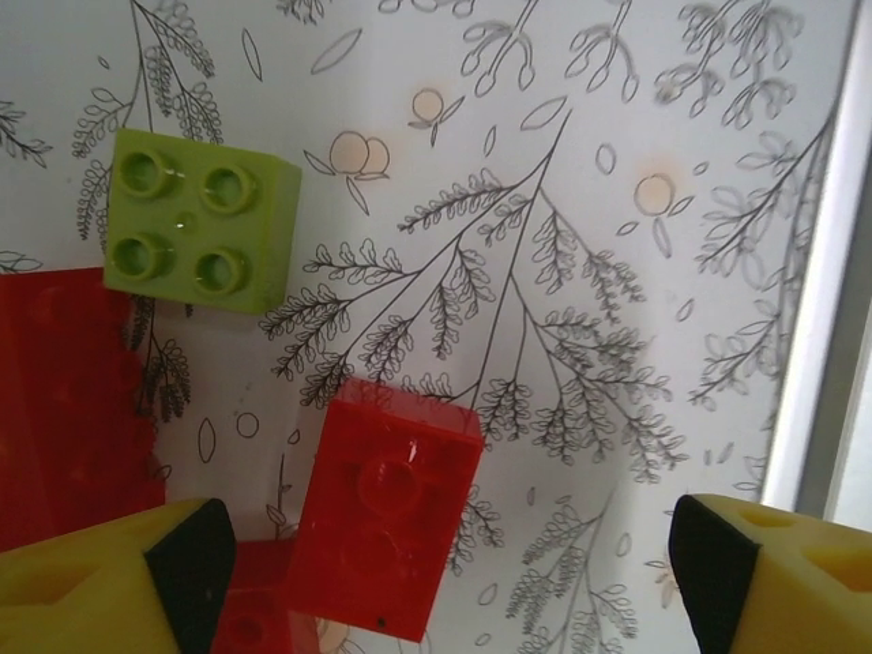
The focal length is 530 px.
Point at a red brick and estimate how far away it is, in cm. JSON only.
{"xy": [382, 511], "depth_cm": 10.9}
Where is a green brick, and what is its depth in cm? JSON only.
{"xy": [202, 218], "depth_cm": 10.3}
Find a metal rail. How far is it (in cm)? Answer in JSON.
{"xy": [818, 273], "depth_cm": 12.2}
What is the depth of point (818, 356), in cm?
12.5
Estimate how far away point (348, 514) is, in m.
0.110
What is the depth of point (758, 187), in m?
0.119
